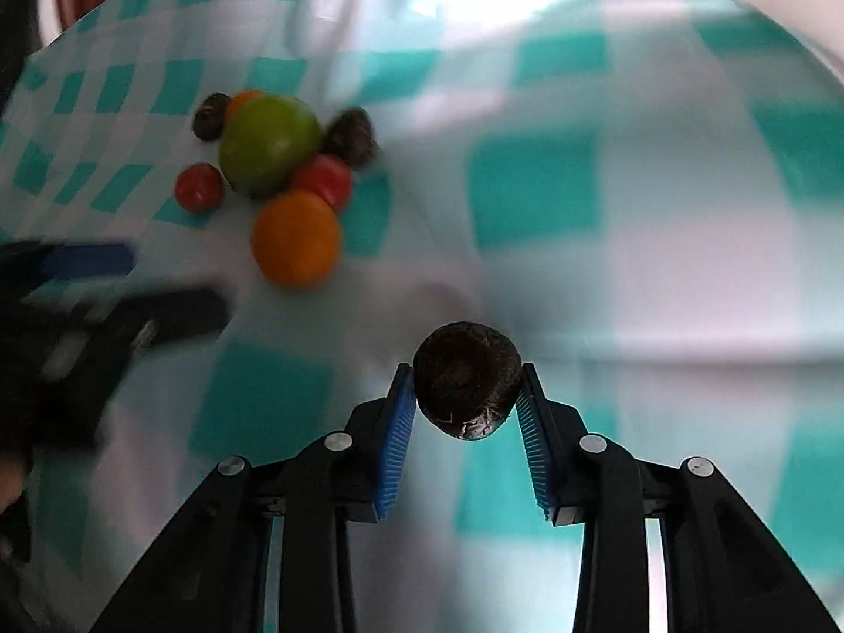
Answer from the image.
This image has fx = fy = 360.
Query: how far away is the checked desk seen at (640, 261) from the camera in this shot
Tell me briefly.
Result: 9.3 centimetres or so.
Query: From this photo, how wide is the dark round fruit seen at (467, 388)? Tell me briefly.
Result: Roughly 3.6 centimetres.
